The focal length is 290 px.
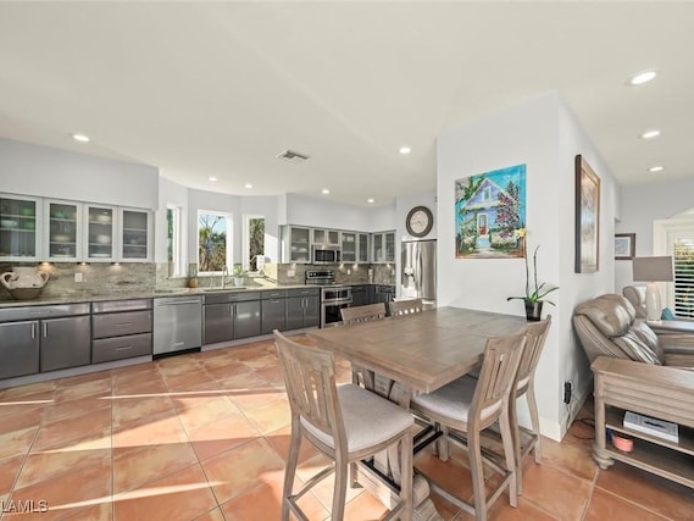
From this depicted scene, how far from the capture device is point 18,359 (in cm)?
307

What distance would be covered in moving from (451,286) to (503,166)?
115 cm

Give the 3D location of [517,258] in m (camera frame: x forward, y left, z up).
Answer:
(2.32, -1.40, 0.02)

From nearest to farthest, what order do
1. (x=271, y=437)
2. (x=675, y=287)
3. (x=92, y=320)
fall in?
(x=271, y=437), (x=92, y=320), (x=675, y=287)

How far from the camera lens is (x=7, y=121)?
2779 mm

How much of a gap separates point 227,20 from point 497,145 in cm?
214

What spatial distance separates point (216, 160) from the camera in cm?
372

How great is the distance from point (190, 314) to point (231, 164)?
222 cm

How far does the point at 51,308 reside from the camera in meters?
3.25

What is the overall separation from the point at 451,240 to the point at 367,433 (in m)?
2.02

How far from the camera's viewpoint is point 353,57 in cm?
184

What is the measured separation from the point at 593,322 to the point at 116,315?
498 centimetres

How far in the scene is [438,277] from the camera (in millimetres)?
2863

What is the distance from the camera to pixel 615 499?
155 cm

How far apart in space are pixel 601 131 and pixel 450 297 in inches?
85.8

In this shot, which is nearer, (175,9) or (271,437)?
(175,9)

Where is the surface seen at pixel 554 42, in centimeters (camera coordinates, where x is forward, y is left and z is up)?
(166, -122, 128)

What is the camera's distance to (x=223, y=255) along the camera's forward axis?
548 centimetres

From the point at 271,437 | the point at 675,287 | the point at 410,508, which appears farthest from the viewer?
the point at 675,287

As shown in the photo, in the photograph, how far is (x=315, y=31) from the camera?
5.35 feet

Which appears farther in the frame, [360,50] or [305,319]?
[305,319]

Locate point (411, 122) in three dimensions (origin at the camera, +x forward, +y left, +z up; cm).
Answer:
(266, -60, 128)

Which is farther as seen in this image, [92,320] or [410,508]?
[92,320]
